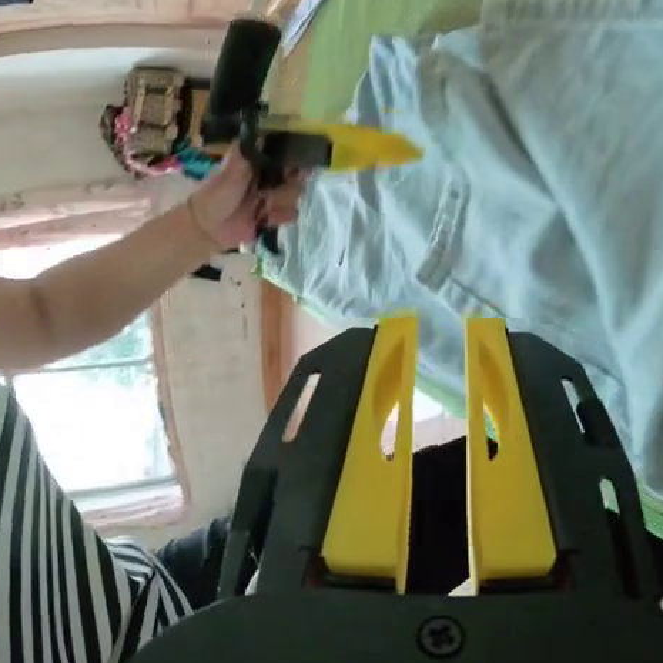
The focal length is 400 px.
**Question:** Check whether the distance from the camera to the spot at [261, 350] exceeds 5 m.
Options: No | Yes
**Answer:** No

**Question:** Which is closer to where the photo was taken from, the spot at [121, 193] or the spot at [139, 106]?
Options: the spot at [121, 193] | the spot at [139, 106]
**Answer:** the spot at [139, 106]

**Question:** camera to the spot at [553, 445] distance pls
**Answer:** 0.07 m.

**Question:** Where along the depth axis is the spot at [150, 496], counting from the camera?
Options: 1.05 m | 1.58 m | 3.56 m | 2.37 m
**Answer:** 3.56 m

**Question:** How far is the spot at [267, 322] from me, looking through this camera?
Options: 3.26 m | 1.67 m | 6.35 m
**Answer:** 3.26 m

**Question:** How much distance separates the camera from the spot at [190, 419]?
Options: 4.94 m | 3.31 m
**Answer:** 3.31 m

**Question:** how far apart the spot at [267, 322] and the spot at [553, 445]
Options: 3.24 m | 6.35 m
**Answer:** 3.24 m

